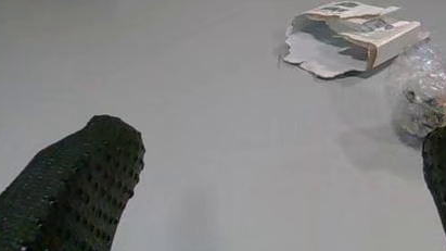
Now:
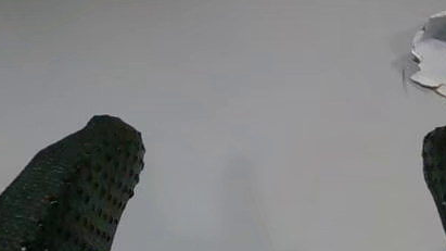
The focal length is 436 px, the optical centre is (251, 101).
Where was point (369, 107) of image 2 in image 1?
[252, 78]
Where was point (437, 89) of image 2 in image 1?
[300, 65]
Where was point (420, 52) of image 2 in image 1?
[291, 41]
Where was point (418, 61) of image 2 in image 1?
[289, 47]
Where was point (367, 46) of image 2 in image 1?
[257, 40]
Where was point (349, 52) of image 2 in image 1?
[244, 45]
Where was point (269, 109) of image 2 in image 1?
[181, 85]
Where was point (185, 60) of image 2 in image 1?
[118, 57]
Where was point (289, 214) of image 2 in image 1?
[188, 144]
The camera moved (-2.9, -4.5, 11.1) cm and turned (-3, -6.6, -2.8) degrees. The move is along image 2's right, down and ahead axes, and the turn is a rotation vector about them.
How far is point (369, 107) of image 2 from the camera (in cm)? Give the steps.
In image 1: (252, 78)
Lens distortion: small
With the camera's turn undone = (252, 78) rotated by (3, 6.6, 2.8) degrees = (304, 56)
Disparity in x = 304 - 369 = -65 px
Pixels from centre = 304 - 251 = 53 px
Depth = (focal length × move right - pixels from centre × move ahead) / disparity = (436 × (-2.9) - 53 × 11.1) / (-65) = (-1264.4 - 588.3) / (-65) = -1852.7 / (-65) = 28.5 cm
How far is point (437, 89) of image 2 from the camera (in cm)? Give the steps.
In image 1: (300, 65)
Lens distortion: small
With the camera's turn undone = (300, 65) rotated by (3, 6.6, 2.8) degrees = (355, 45)
Disparity in x = 355 - 437 = -82 px
Pixels from centre = 355 - 251 = 104 px
Depth = (focal length × move right - pixels from centre × move ahead) / disparity = (436 × (-2.9) - 104 × 11.1) / (-82) = (-1264.4 - 1154.4) / (-82) = -2418.8 / (-82) = 29.5 cm
